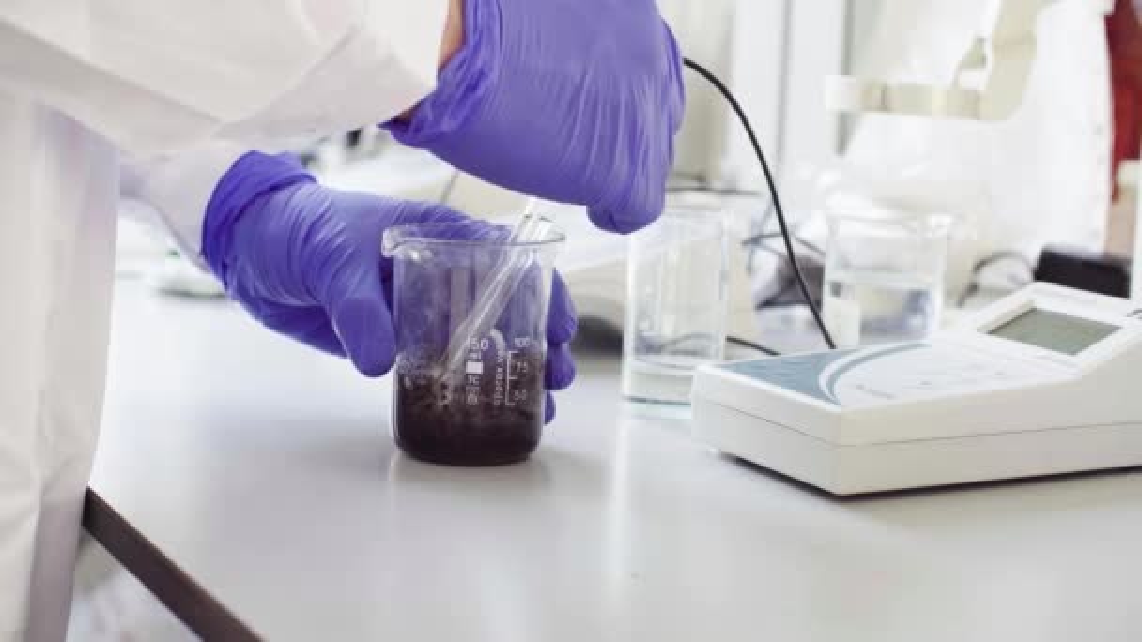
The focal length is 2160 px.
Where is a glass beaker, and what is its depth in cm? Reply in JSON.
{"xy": [493, 359], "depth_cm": 83.1}
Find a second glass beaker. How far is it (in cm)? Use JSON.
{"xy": [675, 305], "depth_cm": 95.0}
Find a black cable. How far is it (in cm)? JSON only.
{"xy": [772, 190], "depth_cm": 97.6}
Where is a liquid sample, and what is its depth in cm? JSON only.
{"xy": [470, 410], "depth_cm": 83.0}
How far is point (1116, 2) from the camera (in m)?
1.167
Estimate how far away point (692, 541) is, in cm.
74.5
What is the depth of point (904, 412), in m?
0.798
